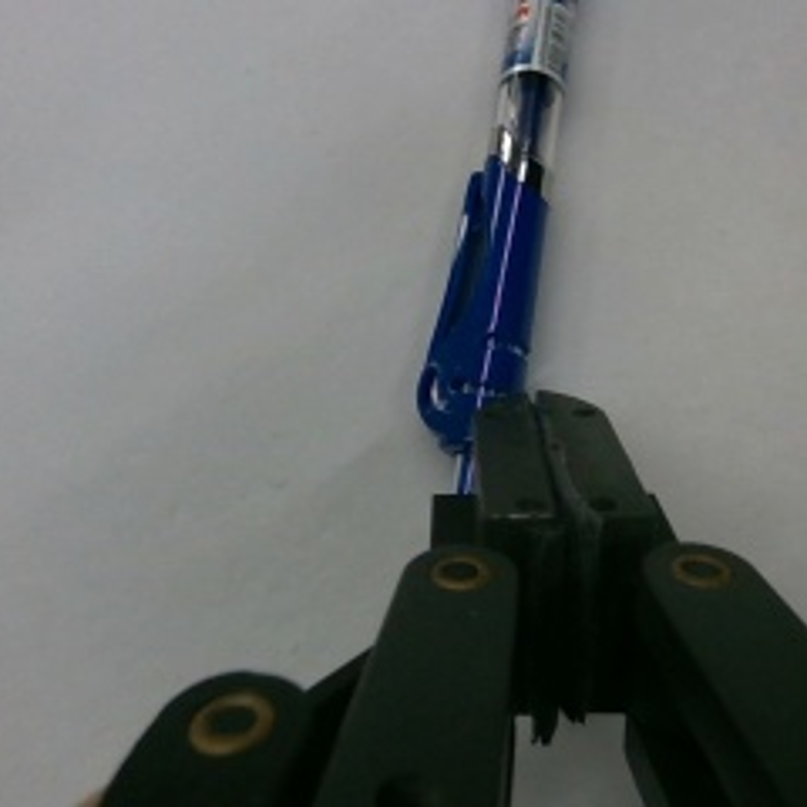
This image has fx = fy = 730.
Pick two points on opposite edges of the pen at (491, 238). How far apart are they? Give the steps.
Physical span ≈ 1.4 cm
Endpoints: (459, 230), (541, 251)
Apparent span = √((541 − 459)² + (251 − 230)²) = 85 px
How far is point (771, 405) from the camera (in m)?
0.116
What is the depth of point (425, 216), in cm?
13.2
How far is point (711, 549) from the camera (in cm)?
7.3
